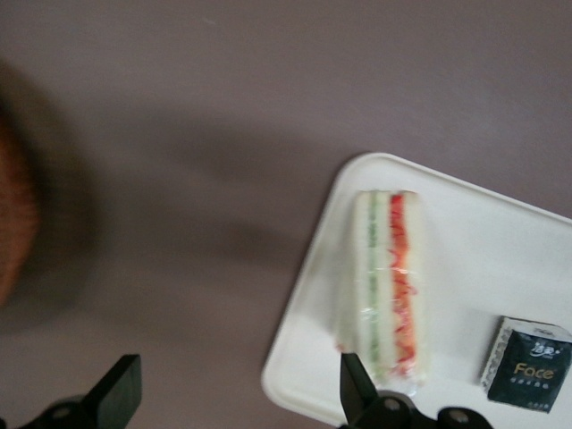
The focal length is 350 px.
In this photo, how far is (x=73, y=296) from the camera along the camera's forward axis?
13.93 inches

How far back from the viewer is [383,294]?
0.235 metres

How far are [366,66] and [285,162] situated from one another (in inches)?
3.90

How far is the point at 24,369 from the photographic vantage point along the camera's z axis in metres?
0.386

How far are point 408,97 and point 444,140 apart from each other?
45 millimetres

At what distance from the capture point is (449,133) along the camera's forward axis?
10.91 inches

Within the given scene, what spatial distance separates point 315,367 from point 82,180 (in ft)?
0.932

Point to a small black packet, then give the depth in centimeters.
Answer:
[527, 352], 27.9 centimeters

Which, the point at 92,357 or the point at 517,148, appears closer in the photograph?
the point at 517,148

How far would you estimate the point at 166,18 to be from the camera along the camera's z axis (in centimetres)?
27.9

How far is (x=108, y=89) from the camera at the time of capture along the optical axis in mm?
298

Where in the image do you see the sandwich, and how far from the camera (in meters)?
(390, 287), 0.236 meters

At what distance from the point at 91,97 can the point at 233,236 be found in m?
0.173

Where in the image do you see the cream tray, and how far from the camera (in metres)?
(483, 258), 0.299 metres

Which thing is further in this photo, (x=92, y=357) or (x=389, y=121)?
(x=92, y=357)

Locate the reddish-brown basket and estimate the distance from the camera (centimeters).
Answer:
[10,215], 27.7 centimeters

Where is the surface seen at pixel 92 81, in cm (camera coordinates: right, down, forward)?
(-16.9, -11.9, 29.8)

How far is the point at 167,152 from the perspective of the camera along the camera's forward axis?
0.306 meters

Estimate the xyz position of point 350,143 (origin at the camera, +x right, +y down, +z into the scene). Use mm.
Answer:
(52, -62, 287)

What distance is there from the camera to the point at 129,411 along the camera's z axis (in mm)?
132

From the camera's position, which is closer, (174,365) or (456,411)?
(456,411)
